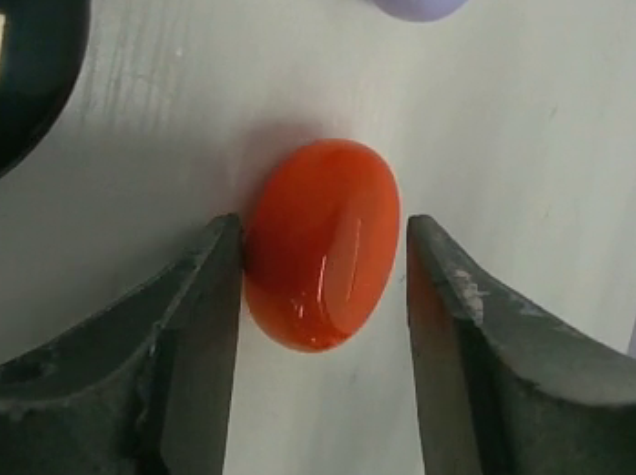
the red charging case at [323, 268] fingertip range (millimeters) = 9
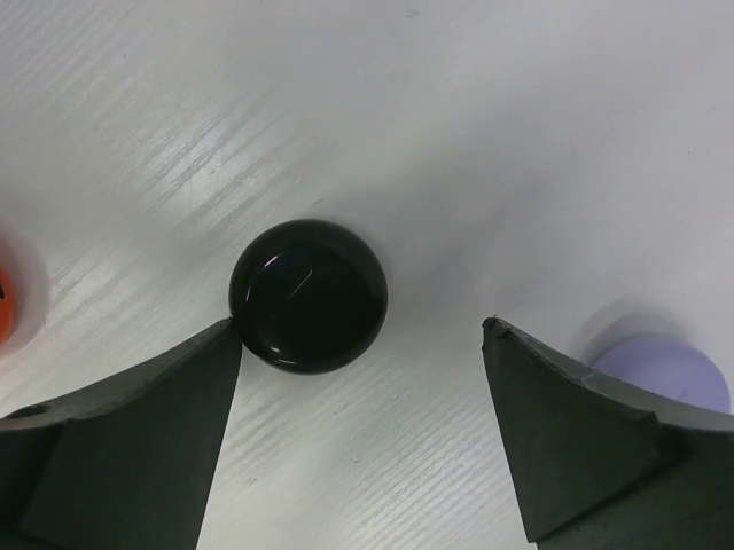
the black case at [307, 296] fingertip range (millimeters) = 25
